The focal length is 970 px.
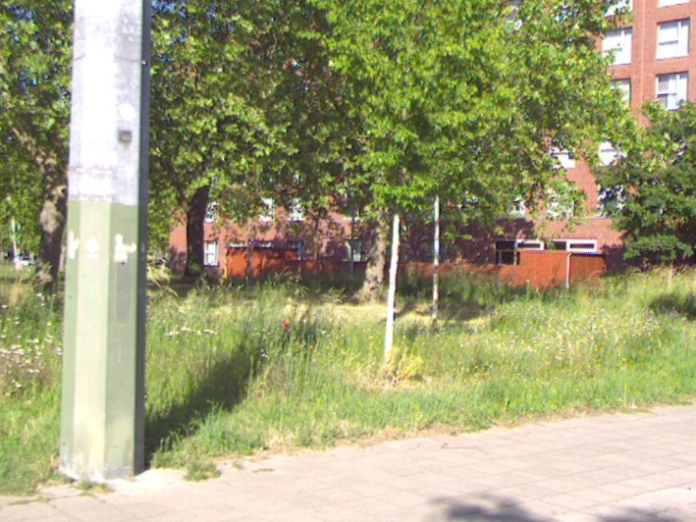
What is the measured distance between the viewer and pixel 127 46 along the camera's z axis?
6194mm

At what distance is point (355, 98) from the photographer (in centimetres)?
1128

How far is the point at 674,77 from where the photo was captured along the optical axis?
2338 inches

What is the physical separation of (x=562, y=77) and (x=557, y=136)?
2.84 m

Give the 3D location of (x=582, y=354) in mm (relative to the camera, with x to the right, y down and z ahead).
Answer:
(2960, 1147, 12544)

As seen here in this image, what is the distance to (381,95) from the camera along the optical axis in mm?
10819

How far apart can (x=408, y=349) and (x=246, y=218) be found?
57138 mm

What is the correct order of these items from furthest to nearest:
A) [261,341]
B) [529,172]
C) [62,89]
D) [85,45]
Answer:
[529,172]
[62,89]
[261,341]
[85,45]

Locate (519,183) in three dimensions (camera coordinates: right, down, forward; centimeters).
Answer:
(406, -176, 2346)

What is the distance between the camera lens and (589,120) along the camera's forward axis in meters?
23.1

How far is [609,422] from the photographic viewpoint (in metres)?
9.20

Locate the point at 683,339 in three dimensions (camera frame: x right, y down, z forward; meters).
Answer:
(5.26, 1.19, 15.64)

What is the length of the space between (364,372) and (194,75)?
10014 millimetres

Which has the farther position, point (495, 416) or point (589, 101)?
point (589, 101)

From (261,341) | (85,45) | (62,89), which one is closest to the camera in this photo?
(85,45)

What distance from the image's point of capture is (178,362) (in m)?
9.23

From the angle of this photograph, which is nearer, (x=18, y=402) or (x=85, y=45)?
(x=85, y=45)

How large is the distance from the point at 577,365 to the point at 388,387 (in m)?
3.16

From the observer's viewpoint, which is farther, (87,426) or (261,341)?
(261,341)

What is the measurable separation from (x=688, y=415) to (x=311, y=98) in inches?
691

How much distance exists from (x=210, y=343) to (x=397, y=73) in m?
3.63

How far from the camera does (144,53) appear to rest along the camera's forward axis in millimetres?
6247

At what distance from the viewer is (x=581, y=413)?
9.57m
